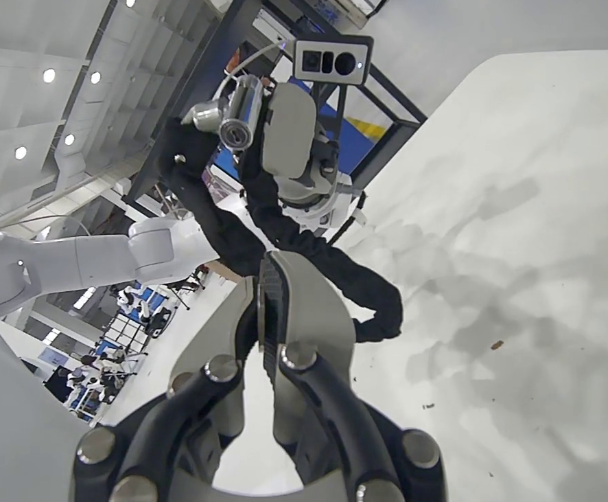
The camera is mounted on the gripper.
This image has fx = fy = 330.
What's the depth to pixel (x=18, y=134) in inches? Answer in JSON. -> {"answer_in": 174.7}
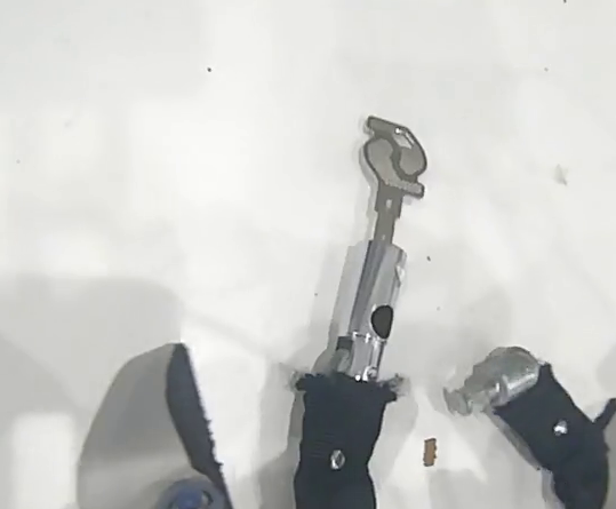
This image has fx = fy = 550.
What's the depth to pixel (x=52, y=307) in inches? Answer in JSON. -> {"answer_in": 6.7}
